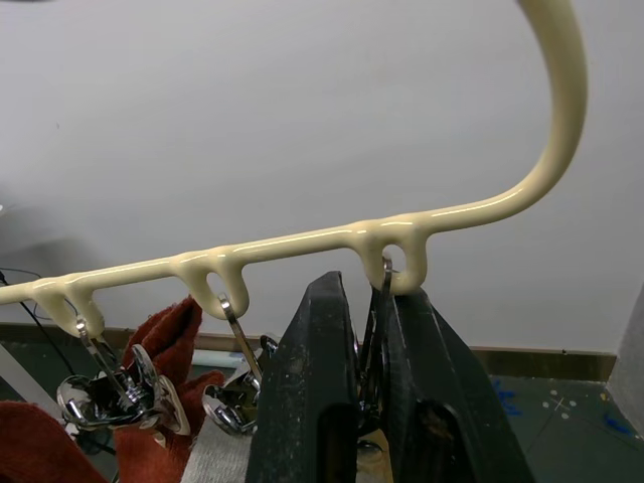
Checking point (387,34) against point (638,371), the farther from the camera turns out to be point (638,371).
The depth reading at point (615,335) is 33.0 inches.
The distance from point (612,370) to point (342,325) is 42.5 inches.
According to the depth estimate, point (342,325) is 2.8 inches from the camera.
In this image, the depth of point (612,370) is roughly 34.7 inches.
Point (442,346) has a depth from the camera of 2.7 inches.
